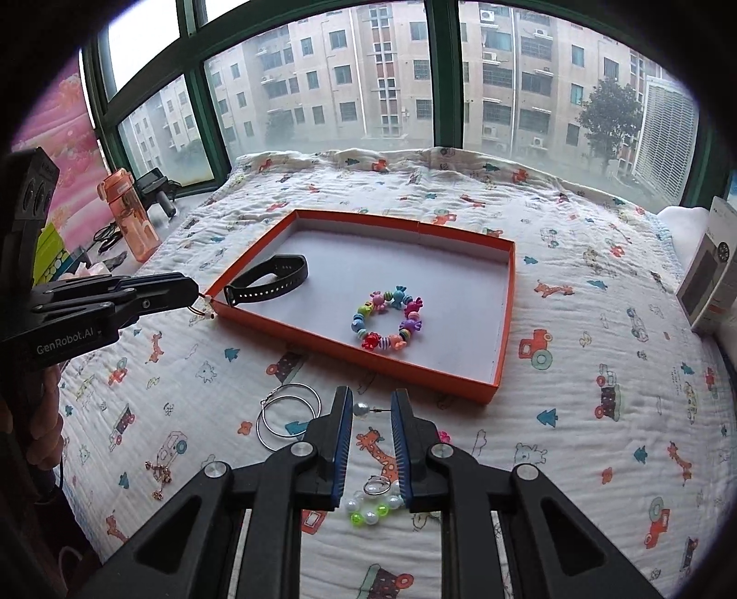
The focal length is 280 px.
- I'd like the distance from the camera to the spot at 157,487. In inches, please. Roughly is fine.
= 6
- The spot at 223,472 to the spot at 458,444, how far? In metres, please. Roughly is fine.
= 0.16
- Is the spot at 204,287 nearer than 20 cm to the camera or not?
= No
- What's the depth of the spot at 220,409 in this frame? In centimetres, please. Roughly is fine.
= 21
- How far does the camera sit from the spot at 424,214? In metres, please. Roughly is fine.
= 0.39
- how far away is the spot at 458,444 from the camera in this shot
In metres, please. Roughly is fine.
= 0.18
